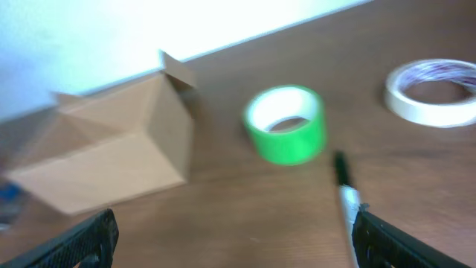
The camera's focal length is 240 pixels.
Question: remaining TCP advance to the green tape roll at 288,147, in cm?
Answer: 16.7 centimeters

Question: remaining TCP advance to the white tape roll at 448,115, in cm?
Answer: 16.2 centimeters

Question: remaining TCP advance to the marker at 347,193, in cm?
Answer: 11.9 centimeters

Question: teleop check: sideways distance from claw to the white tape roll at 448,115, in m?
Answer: 0.219 meters to the right

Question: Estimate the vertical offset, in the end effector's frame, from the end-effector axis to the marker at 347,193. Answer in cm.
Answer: 8.0 centimeters down

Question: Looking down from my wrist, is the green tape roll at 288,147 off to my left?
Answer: no

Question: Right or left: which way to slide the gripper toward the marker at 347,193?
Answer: right

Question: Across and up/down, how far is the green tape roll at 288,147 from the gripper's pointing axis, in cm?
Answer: 5.7 centimeters to the right; 5.5 centimeters down

